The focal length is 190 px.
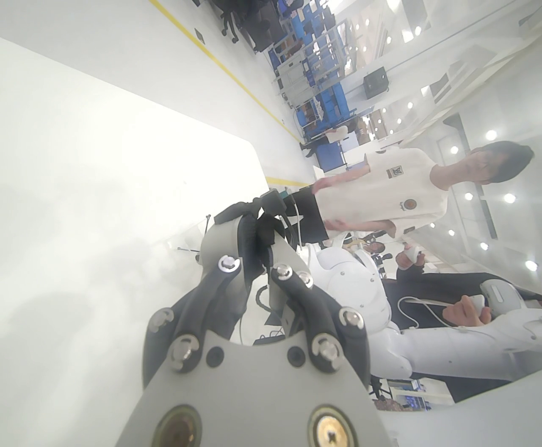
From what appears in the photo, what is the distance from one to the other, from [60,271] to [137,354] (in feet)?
0.466

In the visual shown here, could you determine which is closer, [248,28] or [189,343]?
[189,343]

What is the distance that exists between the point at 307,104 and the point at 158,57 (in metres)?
4.367

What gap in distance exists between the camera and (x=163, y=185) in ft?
1.231

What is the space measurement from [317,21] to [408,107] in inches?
126.29

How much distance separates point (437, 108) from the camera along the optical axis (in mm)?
4474

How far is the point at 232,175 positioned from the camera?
60.8 centimetres

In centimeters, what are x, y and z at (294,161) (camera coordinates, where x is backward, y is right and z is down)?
(-401.4, 73.0, -128.1)

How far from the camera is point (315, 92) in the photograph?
4.569 m

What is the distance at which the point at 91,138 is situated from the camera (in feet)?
0.951

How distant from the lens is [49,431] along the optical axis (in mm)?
176

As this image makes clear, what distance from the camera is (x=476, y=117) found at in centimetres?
413.6

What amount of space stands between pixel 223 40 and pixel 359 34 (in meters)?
3.815

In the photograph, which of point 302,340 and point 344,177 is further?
point 344,177

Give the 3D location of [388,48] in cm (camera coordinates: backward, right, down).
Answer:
(-430.2, 292.4, -394.7)

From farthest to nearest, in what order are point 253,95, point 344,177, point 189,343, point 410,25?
point 410,25 > point 253,95 > point 344,177 > point 189,343

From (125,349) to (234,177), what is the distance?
495mm

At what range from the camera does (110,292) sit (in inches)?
9.82

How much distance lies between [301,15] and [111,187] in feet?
20.100

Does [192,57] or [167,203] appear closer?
[167,203]

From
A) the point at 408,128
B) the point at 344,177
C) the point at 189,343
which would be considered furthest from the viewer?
the point at 408,128

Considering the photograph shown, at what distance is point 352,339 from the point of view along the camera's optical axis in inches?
2.62

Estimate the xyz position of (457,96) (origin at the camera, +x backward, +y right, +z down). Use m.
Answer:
(-4.176, 4.348, -2.783)
